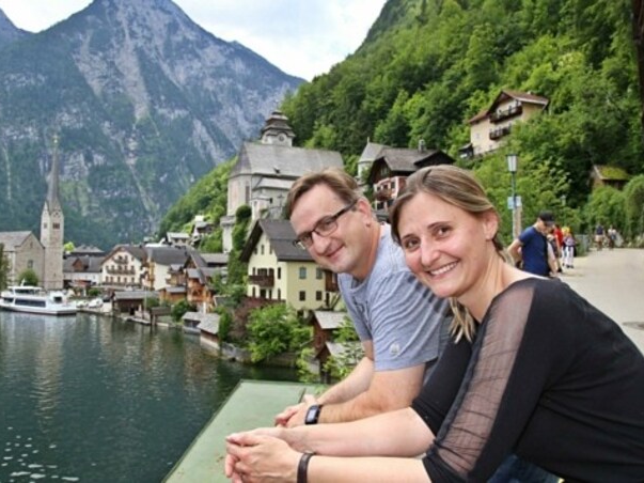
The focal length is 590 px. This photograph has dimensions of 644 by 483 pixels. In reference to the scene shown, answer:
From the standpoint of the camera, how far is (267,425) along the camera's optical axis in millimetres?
3697

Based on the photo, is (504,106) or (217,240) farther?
(217,240)

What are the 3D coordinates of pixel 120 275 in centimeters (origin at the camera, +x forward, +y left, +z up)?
(6840, 2404, -401)

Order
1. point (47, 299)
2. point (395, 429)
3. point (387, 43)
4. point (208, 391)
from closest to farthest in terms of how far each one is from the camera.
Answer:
point (395, 429), point (208, 391), point (47, 299), point (387, 43)

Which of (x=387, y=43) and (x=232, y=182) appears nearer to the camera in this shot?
(x=232, y=182)

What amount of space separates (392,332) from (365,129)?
209 ft

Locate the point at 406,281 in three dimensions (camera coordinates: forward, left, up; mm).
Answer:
(2053, -291, -139)

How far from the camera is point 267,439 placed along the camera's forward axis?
1.74 m

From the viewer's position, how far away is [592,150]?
31.4 m

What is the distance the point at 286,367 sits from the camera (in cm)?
2814

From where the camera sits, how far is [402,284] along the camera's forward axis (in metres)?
2.05

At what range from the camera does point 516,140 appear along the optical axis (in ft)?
106

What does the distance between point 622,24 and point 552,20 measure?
23.4 metres

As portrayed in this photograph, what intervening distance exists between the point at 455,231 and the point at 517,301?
29cm

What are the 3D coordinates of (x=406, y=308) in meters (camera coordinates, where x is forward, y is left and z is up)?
(2.04, -0.29, -0.23)

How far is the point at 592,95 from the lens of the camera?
33.5 meters

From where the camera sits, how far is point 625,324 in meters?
8.37

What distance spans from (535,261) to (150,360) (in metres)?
26.5

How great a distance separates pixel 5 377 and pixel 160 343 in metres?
11.2

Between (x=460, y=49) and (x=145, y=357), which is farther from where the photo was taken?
(x=460, y=49)

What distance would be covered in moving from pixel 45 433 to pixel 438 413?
21.0 m

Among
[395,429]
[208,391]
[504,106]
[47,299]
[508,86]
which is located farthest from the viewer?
[47,299]

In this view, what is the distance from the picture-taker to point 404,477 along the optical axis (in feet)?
4.82
